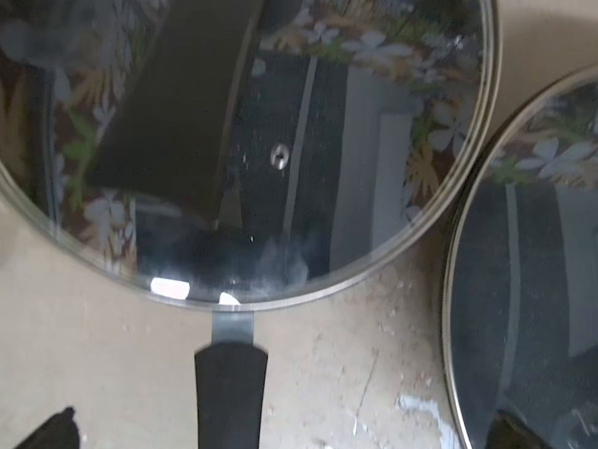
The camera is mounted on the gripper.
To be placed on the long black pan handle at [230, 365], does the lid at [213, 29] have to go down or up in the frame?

Down.

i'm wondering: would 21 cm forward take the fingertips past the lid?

Yes.

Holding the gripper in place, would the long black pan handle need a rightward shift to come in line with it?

Yes.

